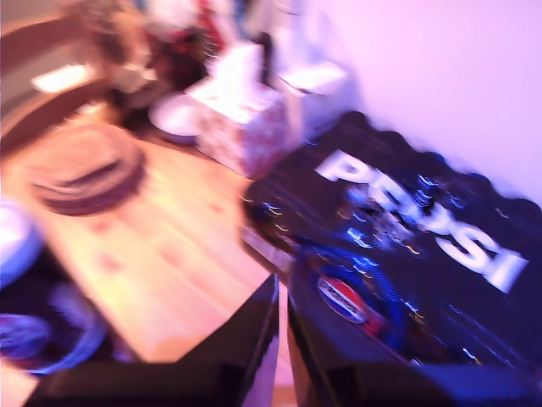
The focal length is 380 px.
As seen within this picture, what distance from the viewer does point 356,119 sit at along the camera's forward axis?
1.911 feet

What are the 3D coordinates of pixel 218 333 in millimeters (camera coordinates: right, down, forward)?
(-14, 30, 90)

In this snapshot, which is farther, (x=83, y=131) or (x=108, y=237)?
(x=83, y=131)

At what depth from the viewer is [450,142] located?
553 millimetres

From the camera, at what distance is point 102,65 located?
0.746 m

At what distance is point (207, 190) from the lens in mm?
649

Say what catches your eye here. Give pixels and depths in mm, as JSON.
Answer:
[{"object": "multipack", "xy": [406, 246], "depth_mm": 443}]

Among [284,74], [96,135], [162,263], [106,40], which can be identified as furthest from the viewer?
[106,40]

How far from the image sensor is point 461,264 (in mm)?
428

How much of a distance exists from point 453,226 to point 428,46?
23.3 centimetres

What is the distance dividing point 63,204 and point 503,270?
2.016ft

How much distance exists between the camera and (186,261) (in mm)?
563

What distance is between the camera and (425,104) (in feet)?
1.791

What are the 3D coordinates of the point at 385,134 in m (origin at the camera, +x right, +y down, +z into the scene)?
(0.159, -0.104, 0.562)

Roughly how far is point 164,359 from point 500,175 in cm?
50.4

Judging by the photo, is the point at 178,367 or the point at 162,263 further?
the point at 162,263

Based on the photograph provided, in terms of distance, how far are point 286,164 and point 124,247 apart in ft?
0.905

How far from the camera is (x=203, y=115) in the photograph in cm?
62.1
